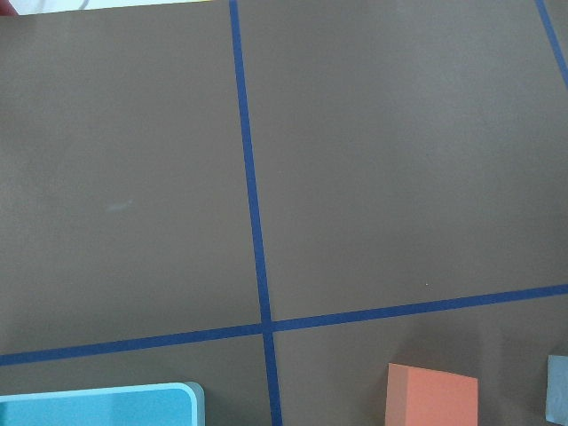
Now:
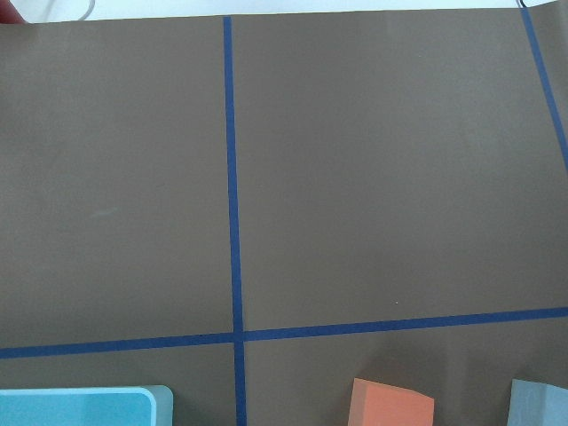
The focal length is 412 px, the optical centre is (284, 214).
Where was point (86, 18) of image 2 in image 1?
[85, 7]
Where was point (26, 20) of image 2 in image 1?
[19, 13]
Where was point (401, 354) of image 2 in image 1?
[435, 336]
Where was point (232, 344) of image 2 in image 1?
[260, 336]
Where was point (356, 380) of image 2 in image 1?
[390, 365]
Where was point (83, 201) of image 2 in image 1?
[96, 196]
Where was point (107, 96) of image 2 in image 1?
[114, 86]
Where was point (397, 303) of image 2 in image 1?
[426, 284]
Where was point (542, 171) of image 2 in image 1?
[563, 145]
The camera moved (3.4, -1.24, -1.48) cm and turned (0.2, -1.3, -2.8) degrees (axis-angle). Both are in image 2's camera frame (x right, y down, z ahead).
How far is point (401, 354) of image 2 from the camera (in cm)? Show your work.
Same point in image 1: (435, 336)
Lens distortion: small
With the camera's turn undone = (435, 336) rotated by (-0.2, 1.3, 2.8) degrees = (440, 346)
Disparity in x = 440 - 401 = 39 px
Pixels from centre = 440 - 284 = 156 px
Depth = (focal length · move right - pixels from centre · move ahead) / disparity = (412 · 3.4 - 156 · (-1.48)) / 39 = (1400.8 - (-230.88)) / 39 = 1631.68 / 39 = 41.8 cm
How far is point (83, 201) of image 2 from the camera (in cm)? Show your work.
Same point in image 1: (96, 196)
Lens distortion: small
With the camera's turn undone = (96, 196) rotated by (-0.2, 1.3, 2.8) degrees = (108, 189)
Disparity in x = 108 - 83 = 25 px
Pixels from centre = 108 - 284 = -176 px
Depth = (focal length · move right - pixels from centre · move ahead) / disparity = (412 · 3.4 - (-176) · (-1.48)) / 25 = (1400.8 - 260.48) / 25 = 1140.32 / 25 = 45.6 cm
